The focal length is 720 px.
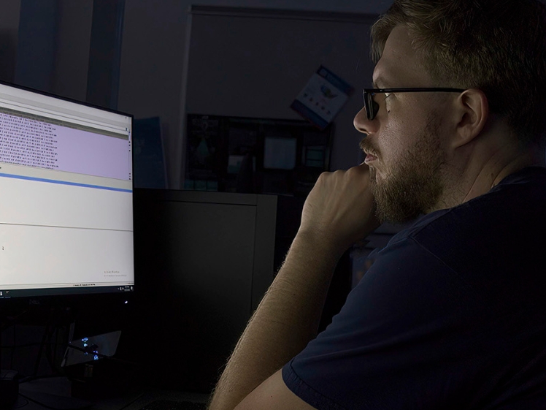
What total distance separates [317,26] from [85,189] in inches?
110

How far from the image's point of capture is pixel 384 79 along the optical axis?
1.05 m

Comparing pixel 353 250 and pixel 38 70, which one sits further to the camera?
pixel 38 70

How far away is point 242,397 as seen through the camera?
0.89 metres

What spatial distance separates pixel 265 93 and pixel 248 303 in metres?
2.60

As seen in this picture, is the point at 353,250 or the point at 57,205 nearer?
the point at 57,205

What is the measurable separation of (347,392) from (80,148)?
0.72 meters

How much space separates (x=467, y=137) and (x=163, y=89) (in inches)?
122

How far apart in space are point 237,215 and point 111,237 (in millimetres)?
250

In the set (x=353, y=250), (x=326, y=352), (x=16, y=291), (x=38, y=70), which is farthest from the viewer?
(x=38, y=70)

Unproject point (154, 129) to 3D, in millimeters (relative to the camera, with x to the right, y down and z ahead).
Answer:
(-627, -398, 3842)

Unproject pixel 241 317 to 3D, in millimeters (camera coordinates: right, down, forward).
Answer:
(-61, 215, 1377)

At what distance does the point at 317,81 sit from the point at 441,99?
114 inches

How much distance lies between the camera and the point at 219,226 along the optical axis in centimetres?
143

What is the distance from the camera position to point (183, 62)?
12.8 feet

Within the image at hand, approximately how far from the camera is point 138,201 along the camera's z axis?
1494mm

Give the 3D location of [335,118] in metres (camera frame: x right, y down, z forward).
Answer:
(0.33, -0.46, 3.83)

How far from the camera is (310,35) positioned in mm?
3836

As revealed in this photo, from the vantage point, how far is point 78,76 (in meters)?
3.56

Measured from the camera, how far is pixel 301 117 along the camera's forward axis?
3.84 m

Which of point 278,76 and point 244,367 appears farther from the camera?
point 278,76

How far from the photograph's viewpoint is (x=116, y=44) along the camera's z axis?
3852 millimetres

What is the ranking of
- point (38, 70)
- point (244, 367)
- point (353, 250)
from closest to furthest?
point (244, 367), point (353, 250), point (38, 70)
